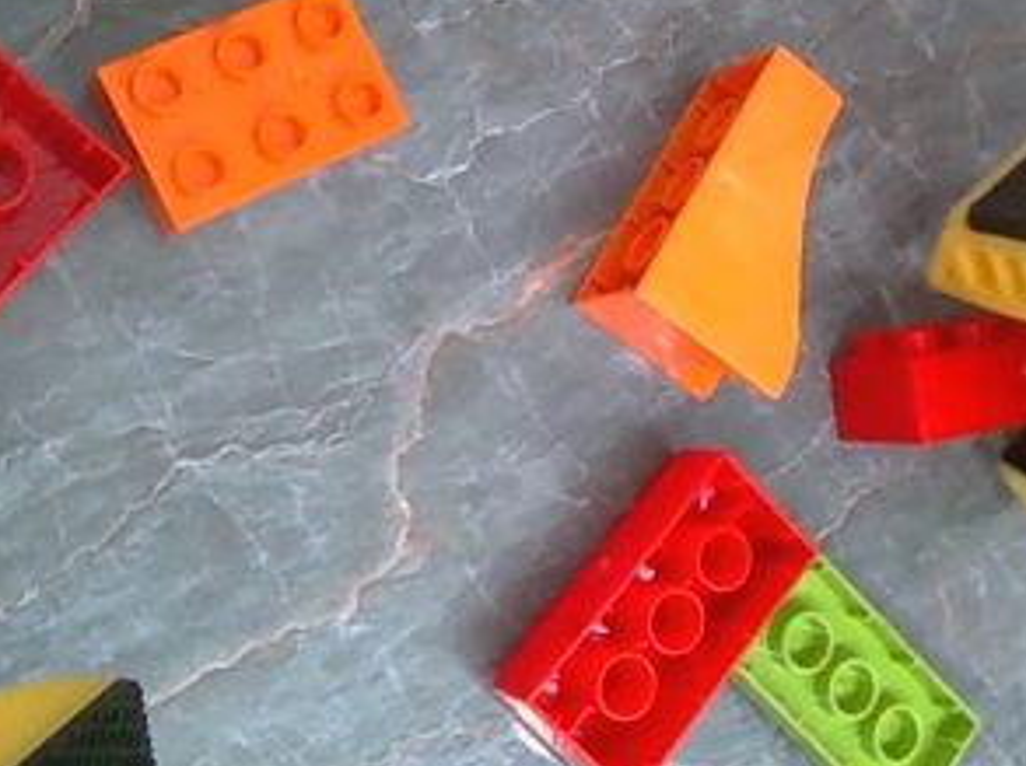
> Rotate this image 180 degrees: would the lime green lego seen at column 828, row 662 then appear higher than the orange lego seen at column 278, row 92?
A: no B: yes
B
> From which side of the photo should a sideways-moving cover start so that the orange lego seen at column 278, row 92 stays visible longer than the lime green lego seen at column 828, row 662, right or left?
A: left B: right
B
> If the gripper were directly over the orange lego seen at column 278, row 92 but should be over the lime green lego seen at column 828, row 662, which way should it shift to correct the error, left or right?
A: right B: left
A
